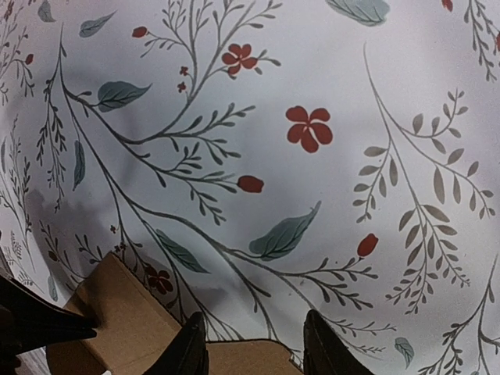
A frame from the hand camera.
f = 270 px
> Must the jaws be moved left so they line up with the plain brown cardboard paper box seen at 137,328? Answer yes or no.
yes
